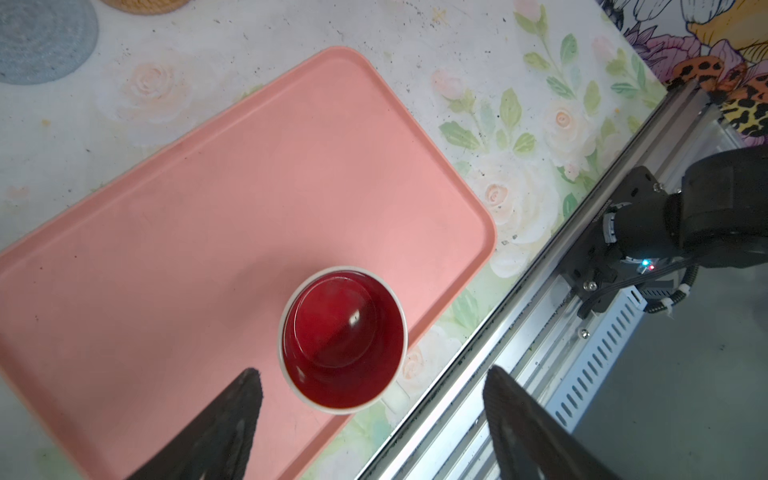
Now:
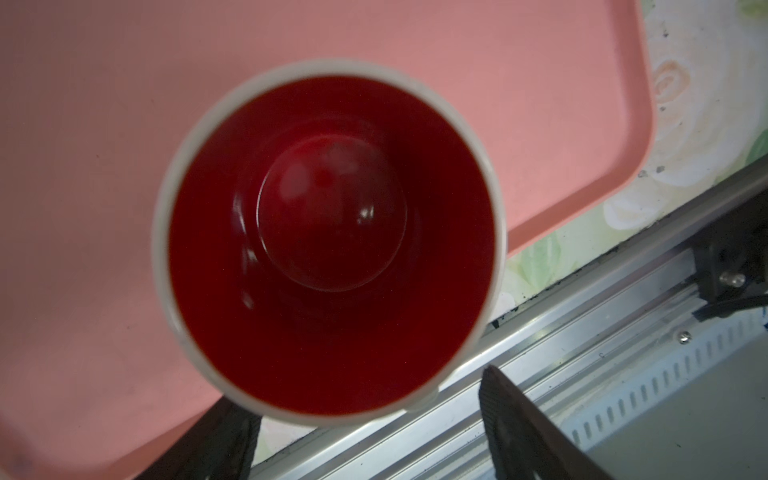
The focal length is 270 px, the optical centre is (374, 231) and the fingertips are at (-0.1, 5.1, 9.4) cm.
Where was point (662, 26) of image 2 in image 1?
[479, 172]
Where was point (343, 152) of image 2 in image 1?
[333, 286]
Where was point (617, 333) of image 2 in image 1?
[541, 344]
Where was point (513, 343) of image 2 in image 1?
[474, 369]
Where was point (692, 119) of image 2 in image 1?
[519, 206]
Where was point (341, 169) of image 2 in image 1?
[335, 296]
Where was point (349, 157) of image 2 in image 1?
[337, 287]
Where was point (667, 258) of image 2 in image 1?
[549, 284]
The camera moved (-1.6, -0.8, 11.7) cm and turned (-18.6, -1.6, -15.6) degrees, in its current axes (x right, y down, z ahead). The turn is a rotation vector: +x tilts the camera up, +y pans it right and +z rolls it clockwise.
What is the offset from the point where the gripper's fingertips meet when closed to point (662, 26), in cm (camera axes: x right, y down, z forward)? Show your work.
Match in image 1: (479, 172)
Lens distortion: small
Without the rotation = (479, 172) rotated by (18.6, 1.6, 15.6) degrees = (527, 107)
Parallax in x = 527 − 662 = -135 px
Pixels from centre = 527 − 374 = 153 px
Depth = (focal length × move right − pixels from centre × move ahead) / parallax = (270 × (-1.6) − 153 × 11.7) / (-135) = (-432 − 1790.1) / (-135) = -2222.1 / (-135) = 16.5 cm
Right of the camera ≈ 17.7 cm
Down from the camera ≈ -11.7 cm
Offset = (right, down, depth) − fingertips = (17.7, -11.7, 16.5) − (-0.1, 5.1, 9.4) = (17.8, -16.8, 7.1) cm
If I closed now, would that point be between the fingertips? no
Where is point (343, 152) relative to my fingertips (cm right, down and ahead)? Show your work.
Match in image 1: (333, 286)
Lens distortion: small, but non-square pixels can throw off triangulation
Depth ≈ 13.2 cm
Right of the camera ≈ -1.5 cm
Down from the camera ≈ -3.6 cm
Offset = (right, down, depth) − fingertips = (-1.5, -3.6, 13.2) − (-0.1, 5.1, 9.4) = (-1.4, -8.7, 3.8) cm
If I closed now, would that point be between the fingertips? no
